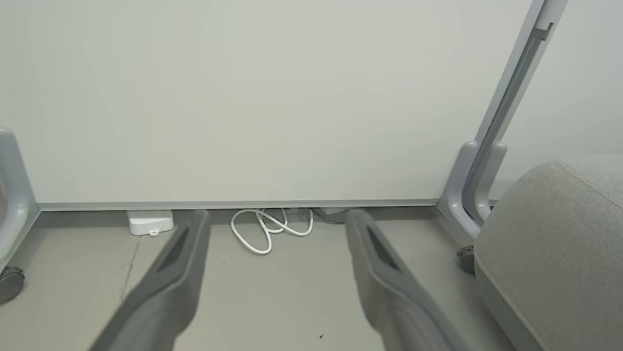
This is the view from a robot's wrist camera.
> Work out how far the spot at pixel column 140, row 36 is from the camera's viewpoint. In inches, please.
The estimated depth of the spot at pixel column 140, row 36 from the camera is 22.7 inches.
> Which of the spot at pixel column 32, row 166 and the spot at pixel column 387, row 175 is the camera farther from?
Depth comparison of the spot at pixel column 32, row 166 and the spot at pixel column 387, row 175: the farther is the spot at pixel column 387, row 175.
> Depth reading at the spot at pixel column 588, row 334 (inches)?
The picture puts the spot at pixel column 588, row 334 at a depth of 17.9 inches.
> Compute the depth of the spot at pixel column 451, row 138 in camera coordinates. In inches, please.
In camera coordinates, the spot at pixel column 451, row 138 has a depth of 32.8 inches.
